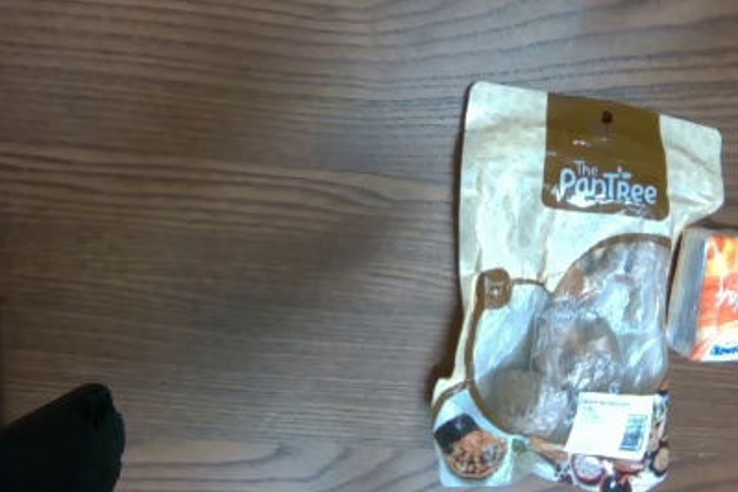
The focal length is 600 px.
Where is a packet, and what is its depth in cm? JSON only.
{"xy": [590, 172], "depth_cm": 32.0}
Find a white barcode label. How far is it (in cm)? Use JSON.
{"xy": [611, 428], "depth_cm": 33.6}
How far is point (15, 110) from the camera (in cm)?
30.8
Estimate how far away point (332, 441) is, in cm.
35.2
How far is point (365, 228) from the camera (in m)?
0.337
